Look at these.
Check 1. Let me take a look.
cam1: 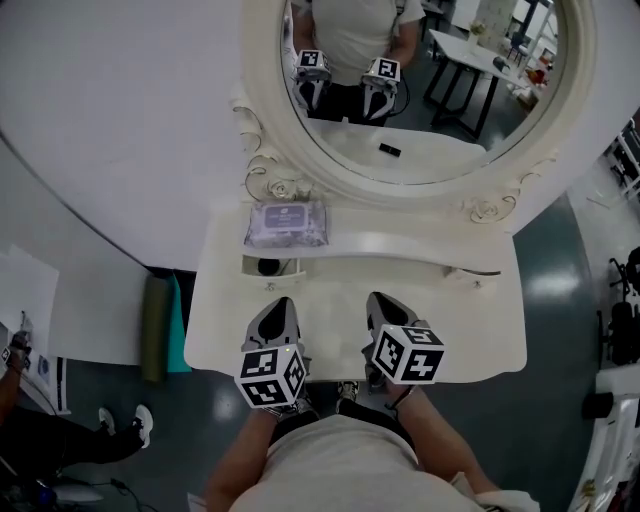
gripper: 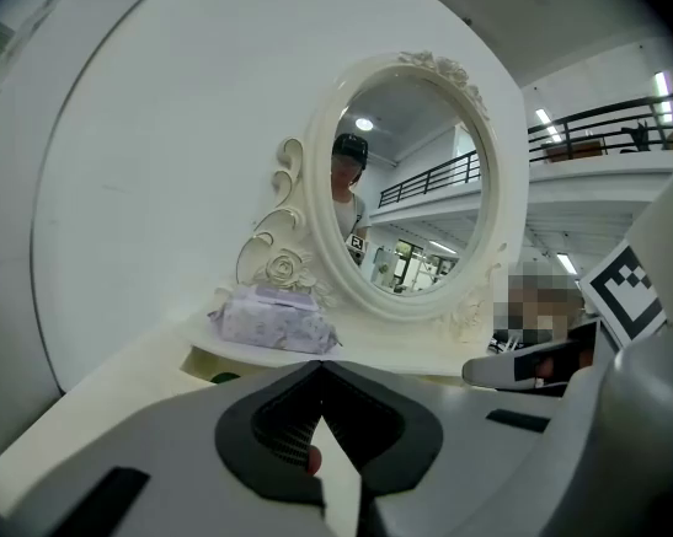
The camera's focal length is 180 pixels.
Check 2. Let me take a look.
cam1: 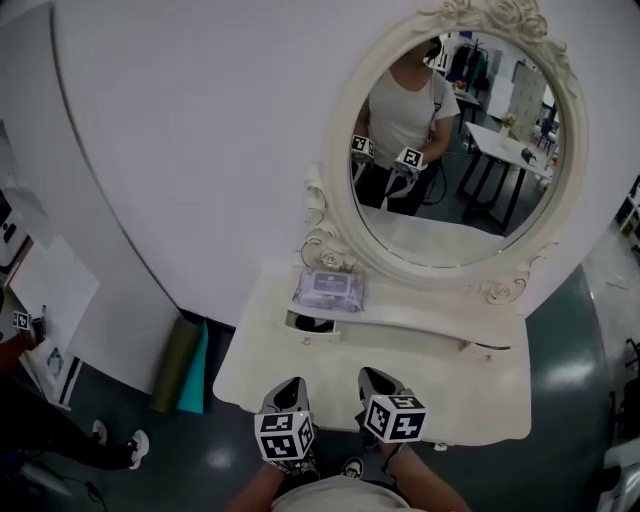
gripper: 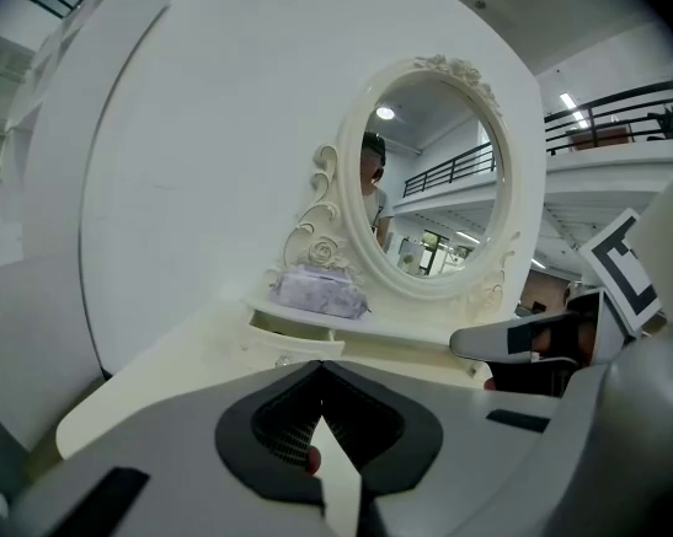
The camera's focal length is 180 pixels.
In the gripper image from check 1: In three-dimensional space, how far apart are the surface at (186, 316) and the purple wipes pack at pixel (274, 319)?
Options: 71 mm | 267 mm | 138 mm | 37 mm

267 mm

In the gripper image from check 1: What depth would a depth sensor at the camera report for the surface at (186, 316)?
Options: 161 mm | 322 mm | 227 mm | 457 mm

322 mm

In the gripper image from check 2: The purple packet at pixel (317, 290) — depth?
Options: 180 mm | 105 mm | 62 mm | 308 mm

308 mm

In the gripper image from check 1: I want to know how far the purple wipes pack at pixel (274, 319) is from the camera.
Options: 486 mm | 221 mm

221 mm

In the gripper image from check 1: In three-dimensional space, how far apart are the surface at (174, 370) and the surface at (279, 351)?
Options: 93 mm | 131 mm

131 mm

